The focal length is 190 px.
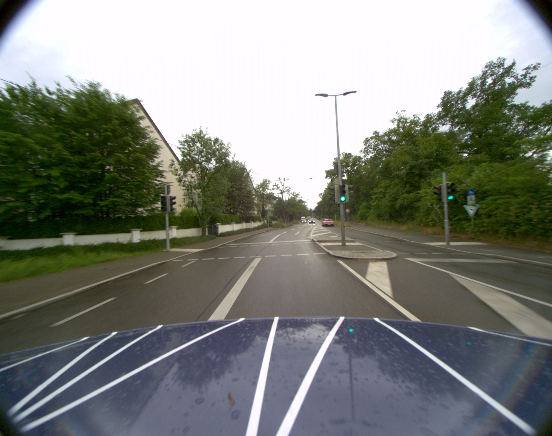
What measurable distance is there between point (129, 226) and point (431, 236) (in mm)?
20673

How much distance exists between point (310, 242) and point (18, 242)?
15.2 meters

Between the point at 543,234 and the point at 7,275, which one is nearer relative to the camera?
the point at 7,275

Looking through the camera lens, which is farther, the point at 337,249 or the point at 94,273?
the point at 337,249

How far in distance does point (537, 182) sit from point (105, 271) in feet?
58.1

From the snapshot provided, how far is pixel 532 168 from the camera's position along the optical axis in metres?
9.39

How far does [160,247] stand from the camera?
1225 cm

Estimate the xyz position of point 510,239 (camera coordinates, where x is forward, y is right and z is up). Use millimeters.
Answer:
(9847, 11859, -994)

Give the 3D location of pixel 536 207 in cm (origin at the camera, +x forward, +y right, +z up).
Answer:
(847, 1135, 58)

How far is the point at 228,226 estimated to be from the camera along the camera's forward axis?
2264 cm

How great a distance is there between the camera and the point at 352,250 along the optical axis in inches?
367

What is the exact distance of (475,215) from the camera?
38.9ft

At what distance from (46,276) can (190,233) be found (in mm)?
9247

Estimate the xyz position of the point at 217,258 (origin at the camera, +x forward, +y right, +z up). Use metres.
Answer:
(9.29, -2.85, -1.85)

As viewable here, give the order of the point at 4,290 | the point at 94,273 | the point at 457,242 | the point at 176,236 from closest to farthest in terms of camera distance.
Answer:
the point at 4,290 → the point at 94,273 → the point at 457,242 → the point at 176,236

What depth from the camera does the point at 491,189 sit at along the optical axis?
986cm

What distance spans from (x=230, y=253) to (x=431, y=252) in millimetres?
9877

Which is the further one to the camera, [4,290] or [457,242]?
[457,242]

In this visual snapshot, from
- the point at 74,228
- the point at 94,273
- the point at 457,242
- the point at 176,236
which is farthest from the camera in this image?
the point at 176,236

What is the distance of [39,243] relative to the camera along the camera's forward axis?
9402 mm

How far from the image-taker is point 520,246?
9.09 m

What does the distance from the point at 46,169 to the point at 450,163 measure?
33.6 metres

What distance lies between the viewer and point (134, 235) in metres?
11.4
